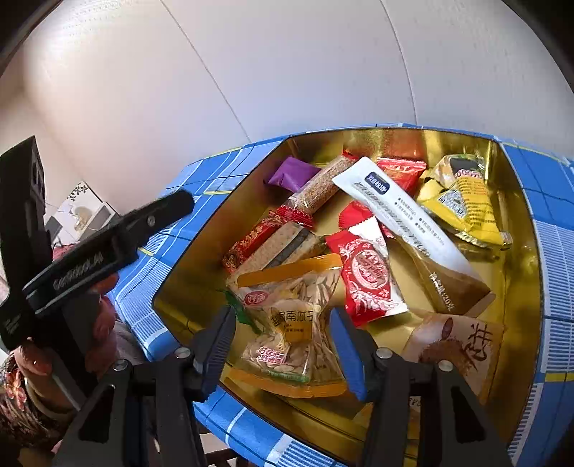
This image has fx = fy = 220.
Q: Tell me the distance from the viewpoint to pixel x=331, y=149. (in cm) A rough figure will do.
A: Approx. 26 centimetres.
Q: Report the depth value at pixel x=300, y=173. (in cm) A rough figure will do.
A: Approx. 25 centimetres.
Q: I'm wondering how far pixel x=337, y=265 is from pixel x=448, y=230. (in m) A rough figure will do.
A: Approx. 0.09 metres.
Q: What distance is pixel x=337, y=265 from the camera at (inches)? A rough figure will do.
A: Approx. 6 inches.
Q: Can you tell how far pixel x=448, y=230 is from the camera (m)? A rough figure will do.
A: Approx. 0.13 metres.
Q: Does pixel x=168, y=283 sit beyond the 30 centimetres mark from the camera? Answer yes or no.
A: No.
